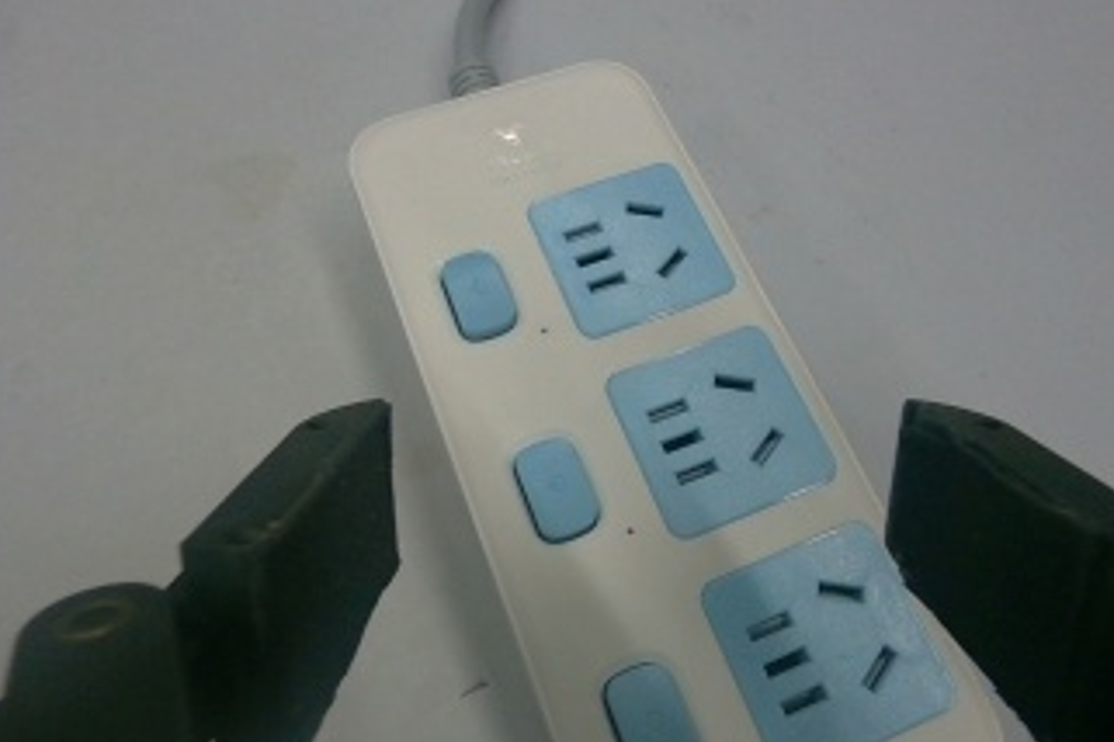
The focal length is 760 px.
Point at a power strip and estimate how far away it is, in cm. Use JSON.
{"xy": [758, 688], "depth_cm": 12.4}
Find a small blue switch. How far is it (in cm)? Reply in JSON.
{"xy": [477, 289], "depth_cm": 14.6}
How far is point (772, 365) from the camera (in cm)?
14.4
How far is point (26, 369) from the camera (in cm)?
17.1
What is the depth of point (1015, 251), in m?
0.189
